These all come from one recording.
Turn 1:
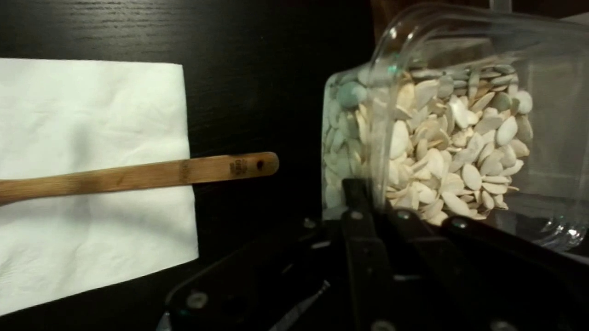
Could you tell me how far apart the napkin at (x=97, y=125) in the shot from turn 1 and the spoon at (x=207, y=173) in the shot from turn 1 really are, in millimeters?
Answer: 87 millimetres.
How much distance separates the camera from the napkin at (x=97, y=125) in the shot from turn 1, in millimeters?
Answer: 241 millimetres.
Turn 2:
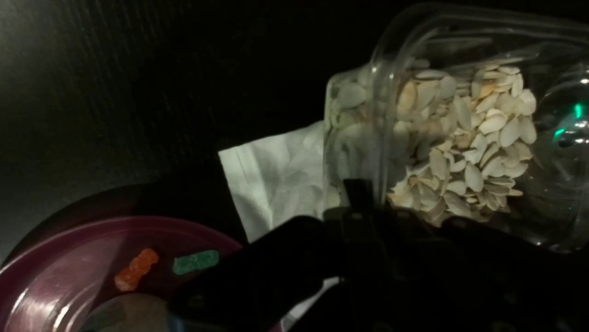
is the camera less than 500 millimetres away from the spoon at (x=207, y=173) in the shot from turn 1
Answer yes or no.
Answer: Yes.
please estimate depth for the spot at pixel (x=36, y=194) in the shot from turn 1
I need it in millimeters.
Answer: 224 millimetres.
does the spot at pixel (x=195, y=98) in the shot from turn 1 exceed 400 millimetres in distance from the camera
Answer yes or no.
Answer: No.
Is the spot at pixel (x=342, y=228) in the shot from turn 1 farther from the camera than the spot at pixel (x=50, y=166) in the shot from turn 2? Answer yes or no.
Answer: No.
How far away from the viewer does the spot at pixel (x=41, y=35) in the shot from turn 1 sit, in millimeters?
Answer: 221 millimetres.
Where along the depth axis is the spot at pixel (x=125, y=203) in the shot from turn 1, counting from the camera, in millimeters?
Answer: 256 millimetres.
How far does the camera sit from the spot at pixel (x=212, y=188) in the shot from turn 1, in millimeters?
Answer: 292 millimetres.
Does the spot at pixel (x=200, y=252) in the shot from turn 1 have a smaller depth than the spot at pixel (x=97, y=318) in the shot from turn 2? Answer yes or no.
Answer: No.
